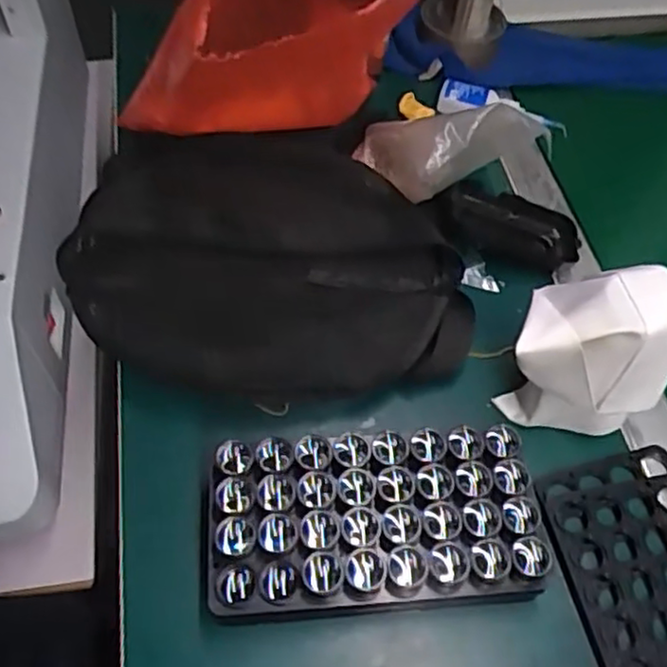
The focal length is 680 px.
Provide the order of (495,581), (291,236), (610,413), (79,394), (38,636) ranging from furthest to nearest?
(79,394) → (38,636) → (291,236) → (610,413) → (495,581)

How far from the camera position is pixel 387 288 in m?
0.494

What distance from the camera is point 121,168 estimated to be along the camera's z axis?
1.843 ft

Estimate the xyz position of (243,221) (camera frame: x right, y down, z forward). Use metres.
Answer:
(-0.069, -0.086, 0.524)

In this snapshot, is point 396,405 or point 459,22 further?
point 459,22

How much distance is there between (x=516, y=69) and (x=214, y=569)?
1.791ft

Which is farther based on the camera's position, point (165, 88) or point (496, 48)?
point (496, 48)

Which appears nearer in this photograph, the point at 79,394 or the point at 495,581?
the point at 495,581

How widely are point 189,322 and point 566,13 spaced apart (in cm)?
58.7

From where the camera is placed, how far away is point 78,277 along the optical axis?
1.672 ft

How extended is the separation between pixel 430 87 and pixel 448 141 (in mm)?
232

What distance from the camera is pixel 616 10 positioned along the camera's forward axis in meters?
0.781

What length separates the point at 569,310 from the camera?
416 millimetres

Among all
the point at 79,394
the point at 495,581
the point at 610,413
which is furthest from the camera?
the point at 79,394

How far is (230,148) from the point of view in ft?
1.797

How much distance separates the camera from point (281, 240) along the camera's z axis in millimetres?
517

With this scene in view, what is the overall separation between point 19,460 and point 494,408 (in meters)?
0.383

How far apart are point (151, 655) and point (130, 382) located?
0.173 meters

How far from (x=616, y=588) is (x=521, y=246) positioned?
0.270 metres

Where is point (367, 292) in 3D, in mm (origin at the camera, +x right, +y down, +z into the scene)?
(24, -30, 493)

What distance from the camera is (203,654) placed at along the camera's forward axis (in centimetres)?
39.5

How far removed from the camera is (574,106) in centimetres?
70.0

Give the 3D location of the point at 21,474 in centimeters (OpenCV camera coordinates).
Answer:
(-25.6, 11.6, 55.9)
